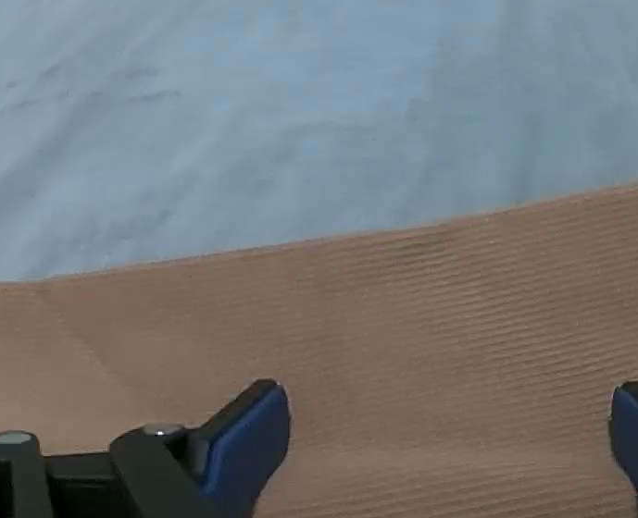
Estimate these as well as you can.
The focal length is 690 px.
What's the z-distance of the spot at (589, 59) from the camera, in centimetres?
26.0 centimetres.
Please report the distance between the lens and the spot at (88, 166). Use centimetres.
23.3 centimetres, roughly.
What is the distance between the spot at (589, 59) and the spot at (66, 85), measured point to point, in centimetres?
Best guess: 22.1 centimetres.
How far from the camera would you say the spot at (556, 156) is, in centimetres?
I'd say 21.7 centimetres.
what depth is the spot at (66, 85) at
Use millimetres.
About 274 millimetres.
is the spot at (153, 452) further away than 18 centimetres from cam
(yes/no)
No.
